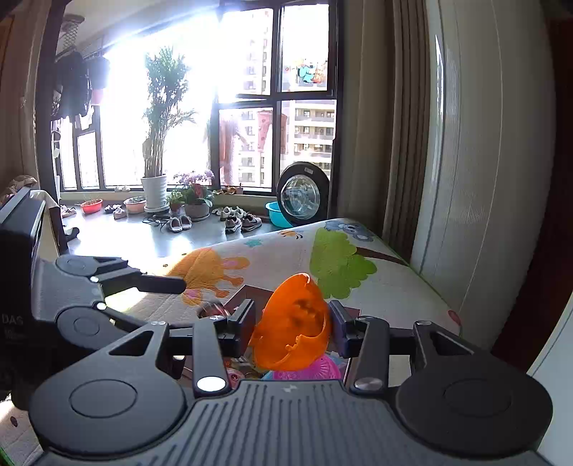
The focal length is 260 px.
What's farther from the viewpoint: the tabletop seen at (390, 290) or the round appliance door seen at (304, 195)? the round appliance door
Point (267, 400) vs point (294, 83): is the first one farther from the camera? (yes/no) no
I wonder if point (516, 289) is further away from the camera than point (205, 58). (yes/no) no
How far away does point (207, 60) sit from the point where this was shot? 2.28 m
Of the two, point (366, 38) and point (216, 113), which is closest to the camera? point (366, 38)
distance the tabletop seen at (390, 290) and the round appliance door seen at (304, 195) 1.42 m
